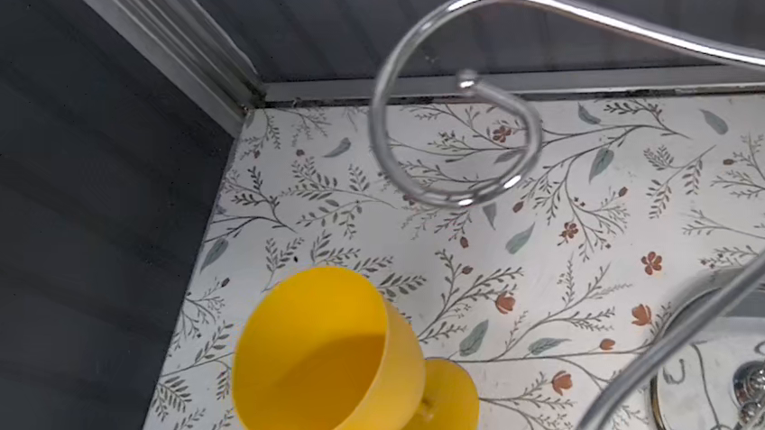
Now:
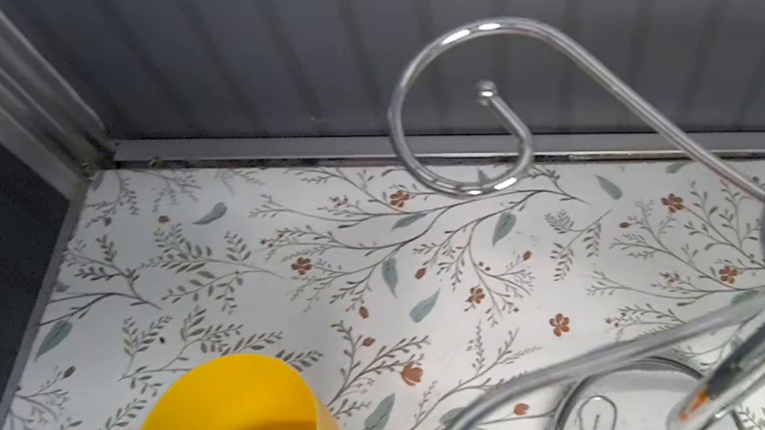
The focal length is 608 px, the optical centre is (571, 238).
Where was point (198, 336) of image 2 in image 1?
[324, 257]
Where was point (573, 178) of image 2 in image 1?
[676, 113]
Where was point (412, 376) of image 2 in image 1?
[505, 304]
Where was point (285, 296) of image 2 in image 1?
[396, 224]
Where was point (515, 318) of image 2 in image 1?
[607, 254]
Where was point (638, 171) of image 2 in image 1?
[748, 105]
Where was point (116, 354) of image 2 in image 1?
[260, 269]
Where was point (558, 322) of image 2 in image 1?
[651, 260]
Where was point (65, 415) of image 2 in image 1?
[221, 318]
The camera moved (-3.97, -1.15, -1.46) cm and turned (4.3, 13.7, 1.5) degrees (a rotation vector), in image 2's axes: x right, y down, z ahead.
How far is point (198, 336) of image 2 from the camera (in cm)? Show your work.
Match in image 1: (324, 257)
Lens distortion: small
Without the rotation = (324, 257) rotated by (-4.3, -13.7, -1.5) degrees = (131, 319)
Parallax in x = 131 - 198 = -67 px
Pixels from centre = 131 - 571 = -440 px
Depth = (focal length × move right - pixels from centre × move ahead) / parallax = (608 × (-3.97) - (-440) × (-1.46)) / (-67) = (-2413.76 - 642.4) / (-67) = -3056.16 / (-67) = 45.6 cm
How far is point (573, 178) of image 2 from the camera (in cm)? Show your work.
Match in image 1: (676, 113)
Lens distortion: small, but non-square pixels can throw off triangulation
Depth ≈ 54.1 cm
